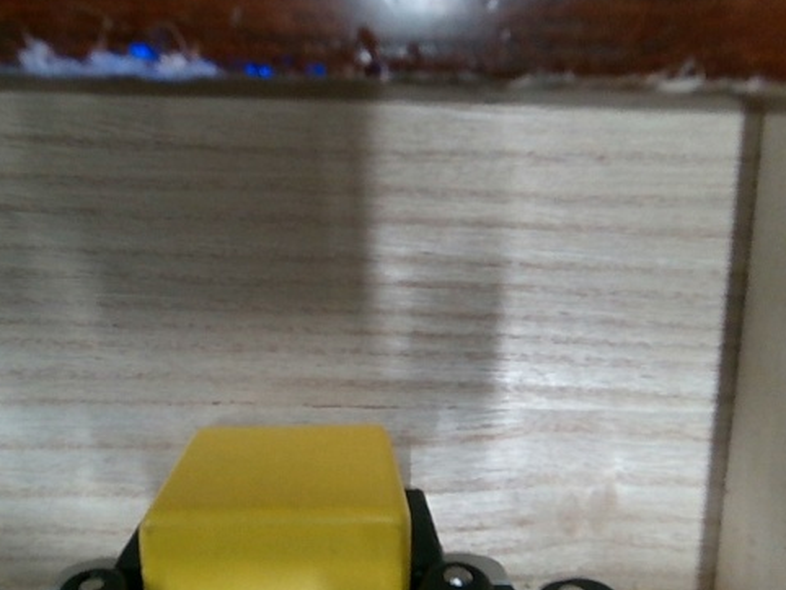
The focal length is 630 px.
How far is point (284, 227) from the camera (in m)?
0.156
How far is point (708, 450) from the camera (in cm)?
16.4
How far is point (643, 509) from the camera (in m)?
0.166
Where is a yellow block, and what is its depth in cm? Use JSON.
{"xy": [274, 533], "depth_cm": 11.4}
